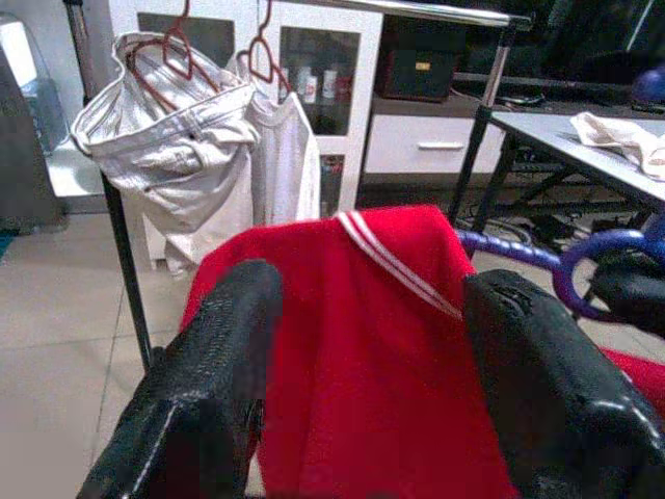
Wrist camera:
Input: Which one is more distant from the lens: the red shirt @ (x=364, y=344) or the surface at (x=14, y=97)?
Output: surface at (x=14, y=97)
Input: does the surface at (x=349, y=176) sit closer to the lens than the surface at (x=613, y=286) does
(yes/no)
Output: No.
Input: How far off is the surface at (x=261, y=274) from whoever took this picture (cm)?
Output: 8.9
Input: Is the surface at (x=225, y=38) out past 170 cm from the camera? (yes/no)
Output: No.
Input: Give me the depth of the surface at (x=498, y=327). I need it in cm.
Output: 7.9
Input: Are the camera and the surface at (x=213, y=353) separated by more than 4 cm? (yes/no)
Output: Yes.
